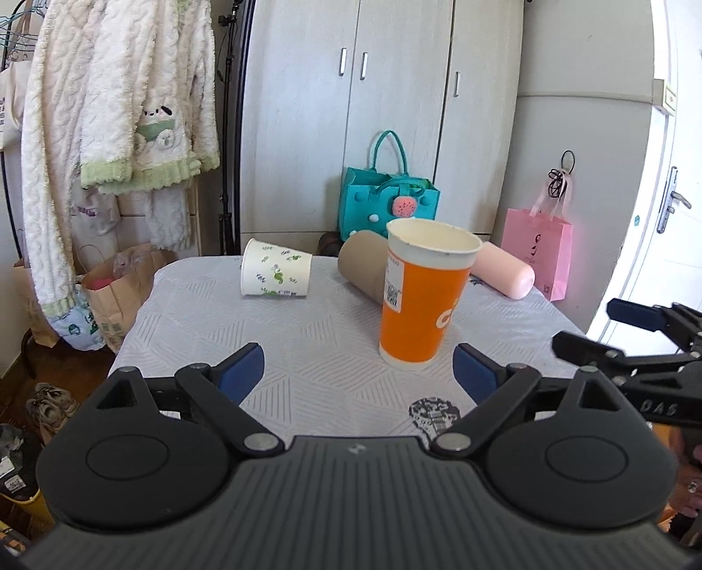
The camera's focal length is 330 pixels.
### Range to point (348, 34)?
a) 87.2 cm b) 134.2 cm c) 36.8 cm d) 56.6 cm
a

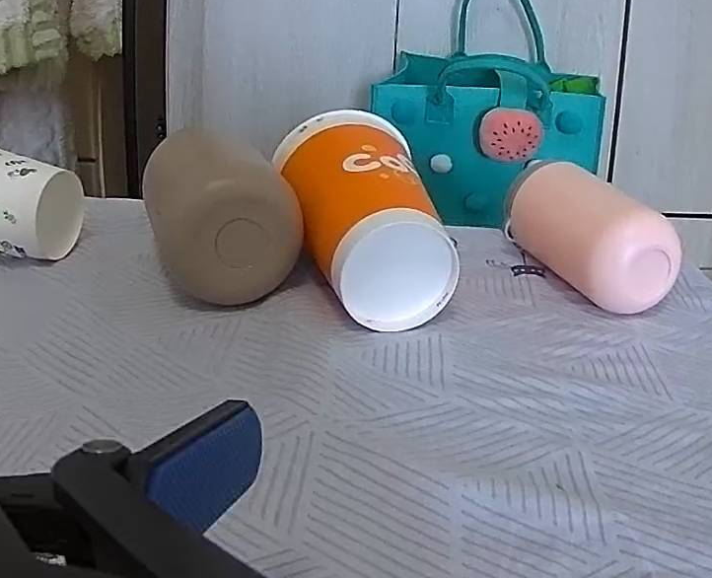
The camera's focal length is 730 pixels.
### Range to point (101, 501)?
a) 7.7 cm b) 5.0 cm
a

